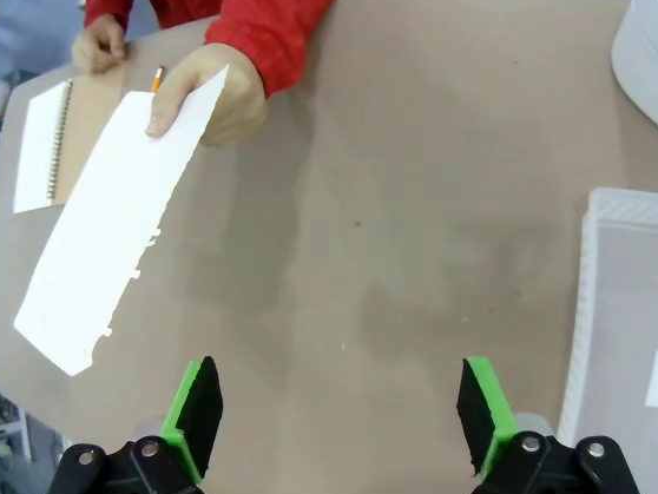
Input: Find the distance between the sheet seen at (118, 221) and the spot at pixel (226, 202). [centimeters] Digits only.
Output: 19.0
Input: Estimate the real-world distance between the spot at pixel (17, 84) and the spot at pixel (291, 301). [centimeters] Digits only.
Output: 194.0
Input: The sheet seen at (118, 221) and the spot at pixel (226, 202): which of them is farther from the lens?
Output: spot at pixel (226, 202)
